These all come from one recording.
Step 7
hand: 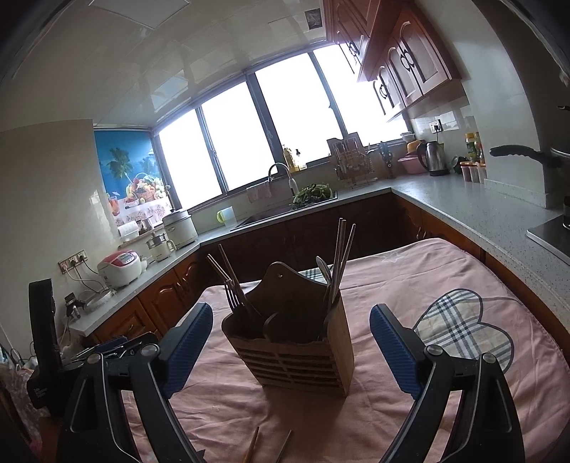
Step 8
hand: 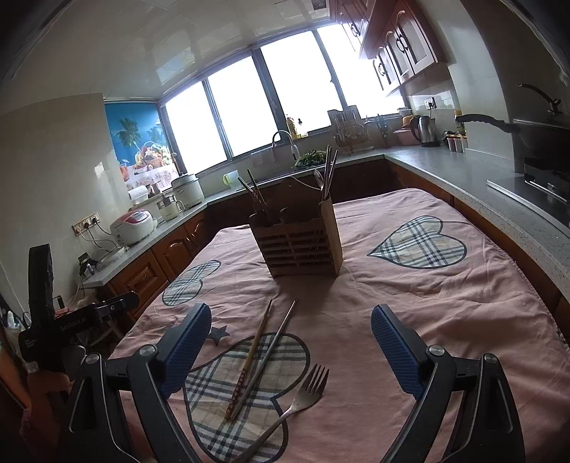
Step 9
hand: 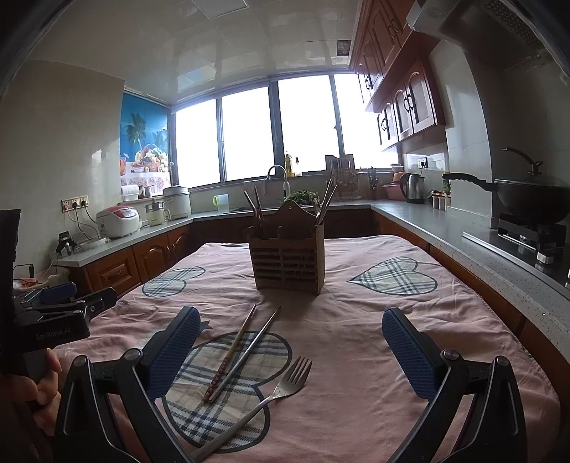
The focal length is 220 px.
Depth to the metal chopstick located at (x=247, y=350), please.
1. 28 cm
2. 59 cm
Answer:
1.
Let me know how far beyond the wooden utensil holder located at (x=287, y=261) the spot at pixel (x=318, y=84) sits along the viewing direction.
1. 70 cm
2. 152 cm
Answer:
2.
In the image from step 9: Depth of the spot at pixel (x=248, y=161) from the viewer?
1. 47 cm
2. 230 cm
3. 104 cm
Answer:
2.
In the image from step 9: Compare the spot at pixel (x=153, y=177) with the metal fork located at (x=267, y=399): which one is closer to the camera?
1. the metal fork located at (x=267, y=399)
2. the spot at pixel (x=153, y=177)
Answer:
1.
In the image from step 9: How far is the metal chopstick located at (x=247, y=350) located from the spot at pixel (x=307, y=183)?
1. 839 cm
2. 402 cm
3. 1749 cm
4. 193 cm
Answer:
4.
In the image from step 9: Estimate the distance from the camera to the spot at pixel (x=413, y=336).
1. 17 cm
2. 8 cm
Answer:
2.
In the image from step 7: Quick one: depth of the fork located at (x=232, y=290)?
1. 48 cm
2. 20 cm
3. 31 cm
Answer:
3.
